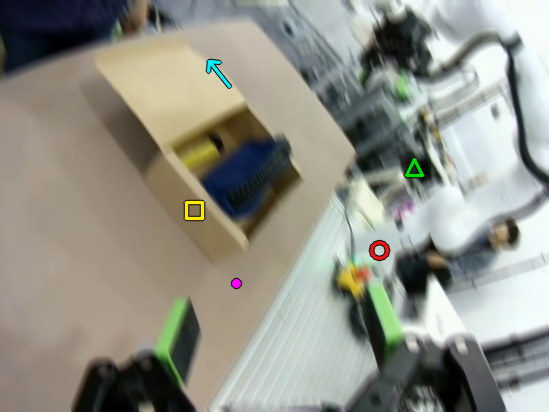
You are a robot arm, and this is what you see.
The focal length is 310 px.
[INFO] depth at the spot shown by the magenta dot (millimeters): 512
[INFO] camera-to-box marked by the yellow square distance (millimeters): 441
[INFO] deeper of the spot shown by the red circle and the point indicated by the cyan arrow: spot shown by the red circle
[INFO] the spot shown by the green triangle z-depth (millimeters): 2527
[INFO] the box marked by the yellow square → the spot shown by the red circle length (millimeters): 666
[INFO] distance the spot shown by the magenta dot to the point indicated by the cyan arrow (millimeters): 523
